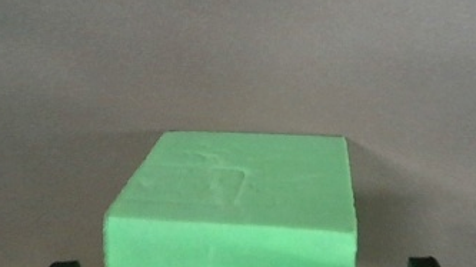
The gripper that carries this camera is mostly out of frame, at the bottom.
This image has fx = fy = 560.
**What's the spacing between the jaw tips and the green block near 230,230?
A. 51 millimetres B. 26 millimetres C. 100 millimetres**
A

